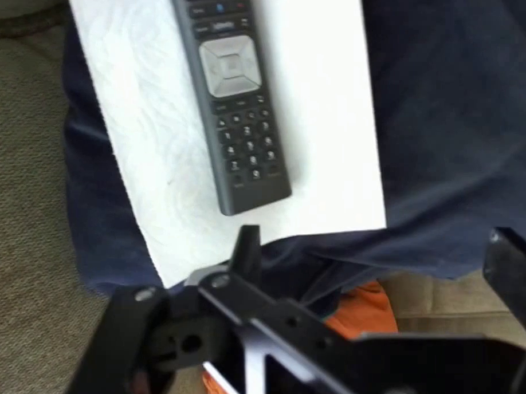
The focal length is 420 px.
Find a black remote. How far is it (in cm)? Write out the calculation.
Location: (214, 13)
Edges: (198, 102), (267, 86)
Apparent size = sqrt((267 - 198)^2 + (102 - 86)^2) = 71 px
Real size ≈ 4.4 cm
Depth = focal length * real size / apparent size = 420 * 4.4 / 71 = 26.0 cm
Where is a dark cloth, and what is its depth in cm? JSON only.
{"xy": [494, 60], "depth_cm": 30.4}
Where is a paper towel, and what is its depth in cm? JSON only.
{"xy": [308, 19], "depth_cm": 25.5}
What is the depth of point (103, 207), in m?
0.307
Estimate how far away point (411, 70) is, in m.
0.297
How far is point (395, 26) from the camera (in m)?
0.289
